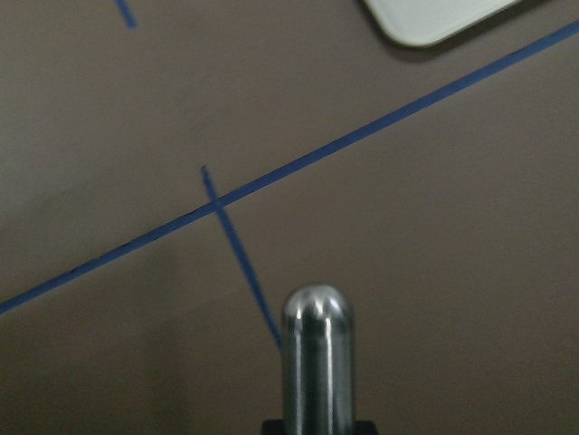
**What is the depth value of point column 240, row 287?**
0.384 m

**How far from the camera would you say point column 553, row 45 is?**
0.337 m

**i need the depth for point column 80, row 352**
0.414 m

**What is the Euclidean distance between point column 240, row 287 and point column 242, row 204?**
0.076 m

**What distance is point column 242, row 204 from the camera at?**
0.388 m

**Distance, point column 37, row 283 to point column 171, row 54?**
0.267 m

**What's the camera depth reading for point column 37, row 283?**
0.429 m

**From the camera, how far is point column 171, row 54?**
0.409 m

